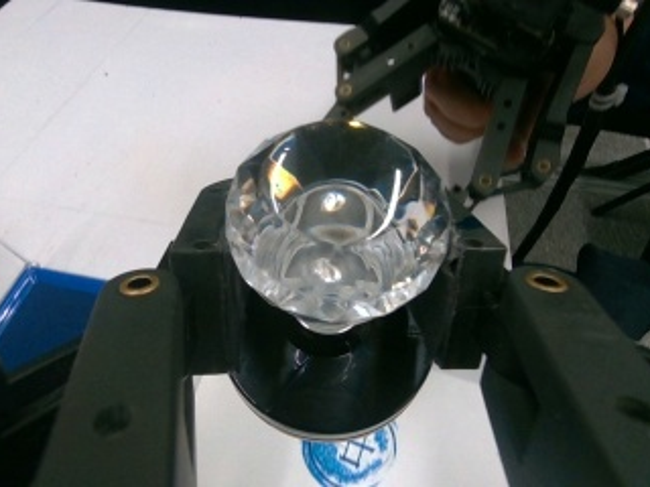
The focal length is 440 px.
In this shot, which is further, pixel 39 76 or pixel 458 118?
pixel 39 76

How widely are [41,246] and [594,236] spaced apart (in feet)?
4.319

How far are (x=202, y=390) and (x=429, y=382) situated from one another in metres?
0.112

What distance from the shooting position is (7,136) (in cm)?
31.8

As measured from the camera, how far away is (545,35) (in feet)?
0.593

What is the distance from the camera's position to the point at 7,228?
0.265m

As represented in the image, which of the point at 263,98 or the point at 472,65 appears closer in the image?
the point at 472,65

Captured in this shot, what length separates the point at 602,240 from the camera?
3.992 feet

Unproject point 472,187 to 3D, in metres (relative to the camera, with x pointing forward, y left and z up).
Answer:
(0.185, -0.060, 0.023)

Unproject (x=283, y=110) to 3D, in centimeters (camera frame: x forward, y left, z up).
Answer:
(35.0, 3.4, 10.6)

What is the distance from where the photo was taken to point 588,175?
137.0 centimetres

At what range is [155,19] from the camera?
0.435 m

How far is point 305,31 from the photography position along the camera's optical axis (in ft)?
1.408

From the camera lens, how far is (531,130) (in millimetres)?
193

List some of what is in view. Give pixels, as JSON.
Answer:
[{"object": "faceted knob", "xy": [338, 218]}, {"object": "stamp", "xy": [338, 305]}]

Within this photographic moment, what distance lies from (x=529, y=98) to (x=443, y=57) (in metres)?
0.041

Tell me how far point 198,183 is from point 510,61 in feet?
0.659

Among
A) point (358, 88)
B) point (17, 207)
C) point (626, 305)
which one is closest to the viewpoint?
point (358, 88)
